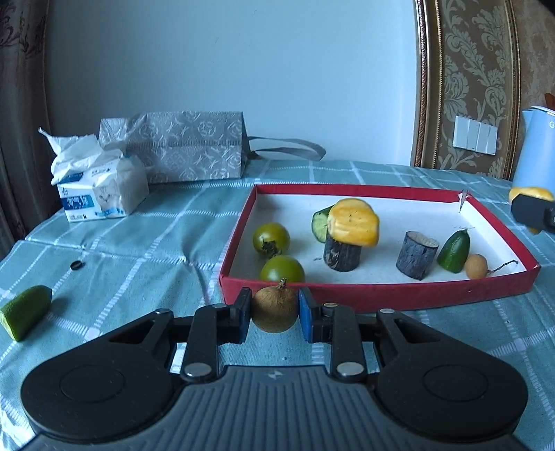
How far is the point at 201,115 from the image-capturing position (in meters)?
0.393

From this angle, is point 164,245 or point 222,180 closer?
point 164,245

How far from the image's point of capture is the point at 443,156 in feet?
1.914

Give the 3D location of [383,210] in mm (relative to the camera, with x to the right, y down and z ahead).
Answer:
(145, -28, 325)

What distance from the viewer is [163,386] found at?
0.051 meters

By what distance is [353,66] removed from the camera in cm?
57.2

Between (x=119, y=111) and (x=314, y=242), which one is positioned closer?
(x=314, y=242)

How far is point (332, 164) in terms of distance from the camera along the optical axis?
52.0cm

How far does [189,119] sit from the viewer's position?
0.397 meters

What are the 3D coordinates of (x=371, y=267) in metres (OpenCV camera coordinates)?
(0.090, 0.034, 0.230)

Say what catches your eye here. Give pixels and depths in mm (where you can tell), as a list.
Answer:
- dark log stub [341, 255]: 217 mm
- round brown fruit [274, 308]: 129 mm
- small black ring [76, 265]
- green wedge [453, 251]: 208 mm
- tissue pack [100, 187]: 305 mm
- grey patterned bag [184, 149]: 423 mm

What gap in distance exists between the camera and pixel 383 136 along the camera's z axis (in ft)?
2.158

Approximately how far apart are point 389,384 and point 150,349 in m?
0.067

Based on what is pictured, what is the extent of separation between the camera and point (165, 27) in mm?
537

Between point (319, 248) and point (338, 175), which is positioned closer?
point (319, 248)

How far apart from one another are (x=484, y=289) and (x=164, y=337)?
0.234 metres

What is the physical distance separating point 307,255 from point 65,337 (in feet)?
0.783

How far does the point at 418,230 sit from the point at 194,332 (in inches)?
11.47
